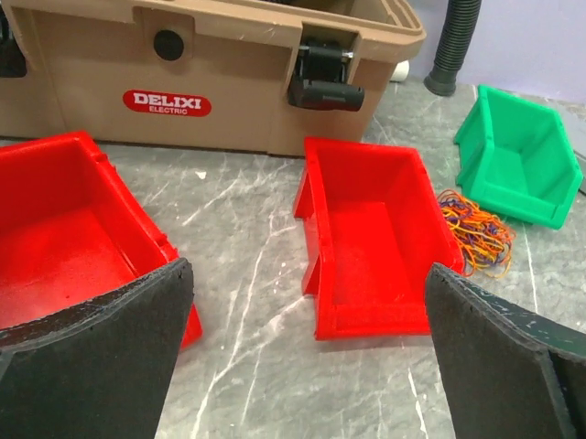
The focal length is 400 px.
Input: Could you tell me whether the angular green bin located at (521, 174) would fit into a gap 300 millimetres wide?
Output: yep
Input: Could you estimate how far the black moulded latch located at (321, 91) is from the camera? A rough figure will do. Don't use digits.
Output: three hundred two millimetres
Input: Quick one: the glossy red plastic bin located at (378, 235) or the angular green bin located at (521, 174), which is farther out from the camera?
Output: the angular green bin
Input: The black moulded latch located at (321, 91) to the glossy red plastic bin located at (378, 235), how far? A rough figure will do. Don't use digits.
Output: one hundred seventy-eight millimetres
